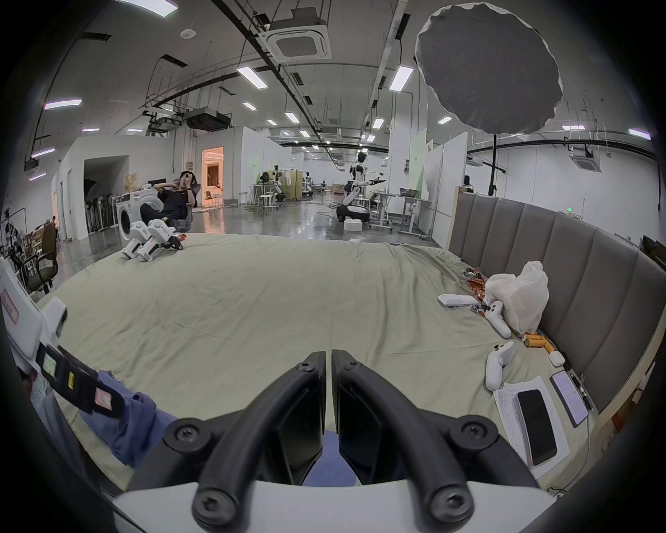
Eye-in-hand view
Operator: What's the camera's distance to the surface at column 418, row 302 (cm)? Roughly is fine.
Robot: 52 cm
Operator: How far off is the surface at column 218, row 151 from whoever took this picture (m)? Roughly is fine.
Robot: 5.59 m
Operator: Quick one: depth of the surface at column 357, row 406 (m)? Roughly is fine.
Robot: 0.07 m
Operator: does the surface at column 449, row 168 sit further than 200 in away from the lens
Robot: no
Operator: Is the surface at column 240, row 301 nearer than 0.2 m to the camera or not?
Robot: no
